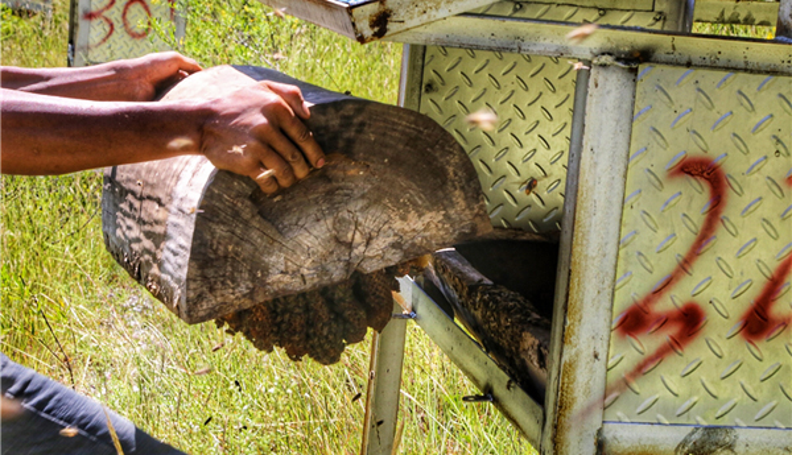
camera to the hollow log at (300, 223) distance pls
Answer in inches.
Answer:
~47.6in
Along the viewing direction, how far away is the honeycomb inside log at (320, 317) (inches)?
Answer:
~51.4in
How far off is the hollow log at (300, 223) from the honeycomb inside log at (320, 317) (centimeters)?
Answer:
~14.5cm
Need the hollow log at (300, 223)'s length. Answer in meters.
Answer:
~0.405m
